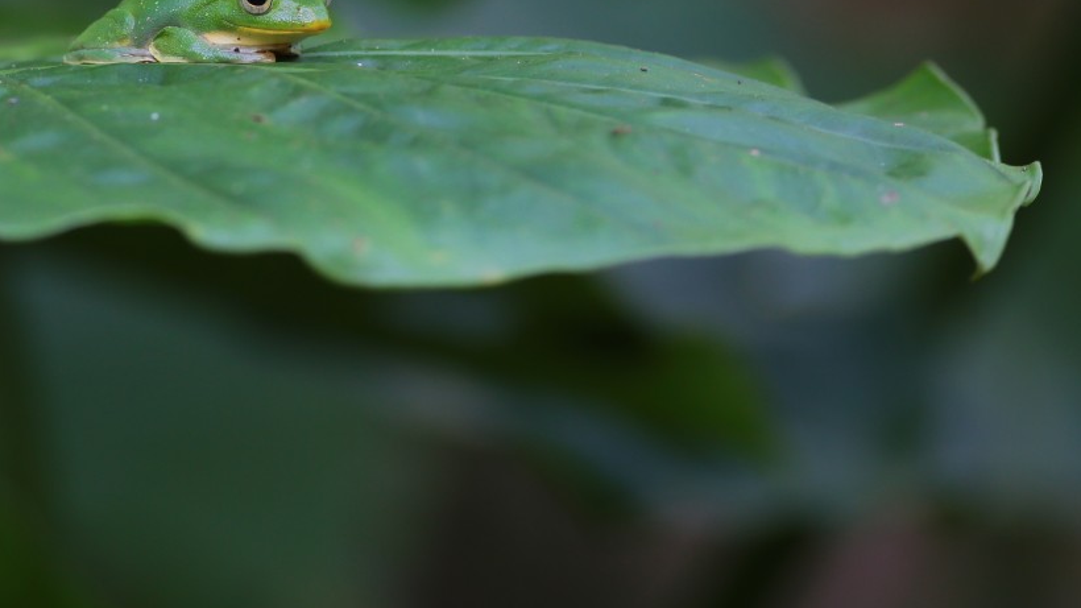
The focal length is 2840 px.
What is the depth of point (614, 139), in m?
0.266
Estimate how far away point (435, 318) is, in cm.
42.9
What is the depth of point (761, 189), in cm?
26.0
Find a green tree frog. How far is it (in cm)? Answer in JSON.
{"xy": [207, 20], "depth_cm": 37.2}
